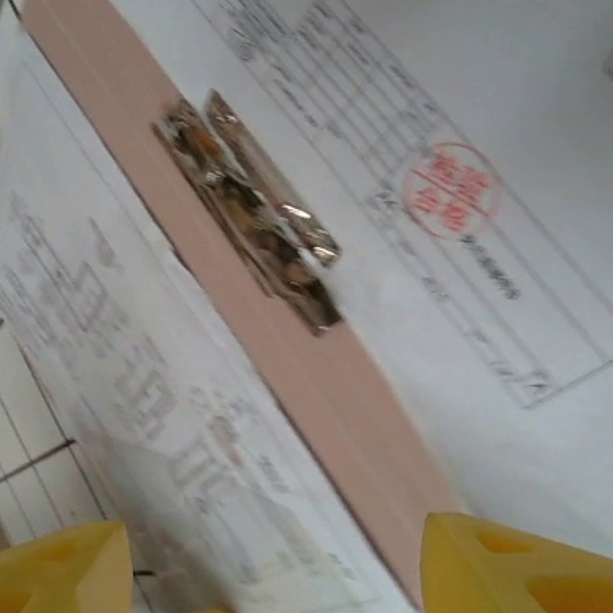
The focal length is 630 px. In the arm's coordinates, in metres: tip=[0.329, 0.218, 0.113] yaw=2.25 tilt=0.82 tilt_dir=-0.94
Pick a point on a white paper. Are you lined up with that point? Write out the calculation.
White paper: pixel (225, 502)
Where the gripper would land if it went straight down: (560, 341)
Gap right in the picture ≈ -0.136 m
Gap up in the picture ≈ -0.134 m
Picture right, in the arm's axes = (cos(yaw), sin(yaw)) = (cos(2.25), sin(2.25)) = (-0.628, 0.778)
Picture up, in the arm's axes = (-sin(yaw), cos(yaw)) = (-0.778, -0.628)
Move = gap right × picture right + gap up × picture up = -0.136 × (-0.628, 0.778) + (-0.134) × (-0.778, -0.628) = (0.190, -0.022) m
Goal = tip + move = (0.329, 0.218) + (0.190, -0.022) = (0.519, 0.196) m
Distance to move = √(0.190² + (-0.022)²) = 0.191 m
Lined up (within 0.02 m)? 0.191 ≥ 0.02, so no
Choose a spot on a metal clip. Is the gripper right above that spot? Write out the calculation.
Metal clip: pixel (276, 233)
Where the gripper would land if it went straight down: (560, 341)
Gap right in the picture ≈ -0.096 m
Gap up in the picture ≈ 0.008 m
Picture right, in the arm's axes = (cos(yaw), sin(yaw)) = (cos(2.25), sin(2.25)) = (-0.628, 0.778)
Picture up, in the arm's axes = (-sin(yaw), cos(yaw)) = (-0.778, -0.628)
Move = gap right × picture right + gap up × picture up = -0.096 × (-0.628, 0.778) + 0.008 × (-0.778, -0.628) = (0.054, -0.080) m
Goal = tip + move = (0.329, 0.218) + (0.054, -0.080) = (0.383, 0.138) m
Distance to move = √(0.054² + (-0.080)²) = 0.097 m
Lined up (within 0.02 m)? 0.097 ≥ 0.02, so no
